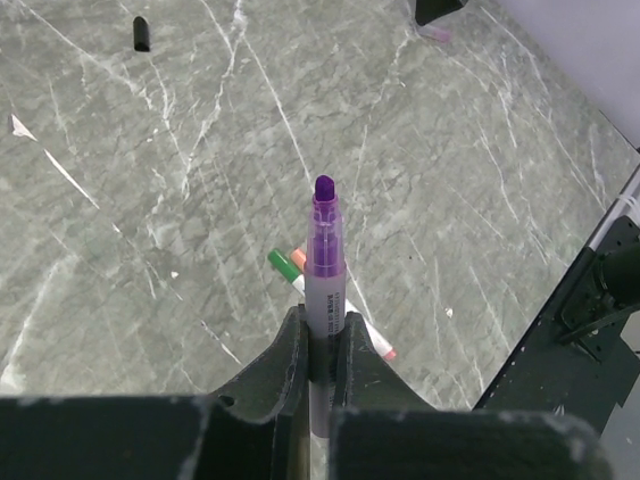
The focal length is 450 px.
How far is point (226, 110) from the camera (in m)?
0.41
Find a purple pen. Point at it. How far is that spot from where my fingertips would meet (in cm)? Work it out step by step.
Where the fingertips would meet: pixel (333, 320), depth ≈ 14.9 cm
Purple pen: pixel (325, 271), depth ≈ 11.4 cm
Ahead = object depth - fingertip depth = 11.4 - 14.9 = -3.5 cm
Right of the fingertips ≈ -0.1 cm
Down from the fingertips ≈ -1.7 cm
Straight-line distance = sqrt(ahead^2 + right^2 + down^2) = sqrt((-3.5)^2 + (-0.1)^2 + (-1.7)^2) = 3.9 cm
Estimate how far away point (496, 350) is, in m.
0.42
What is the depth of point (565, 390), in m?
0.43
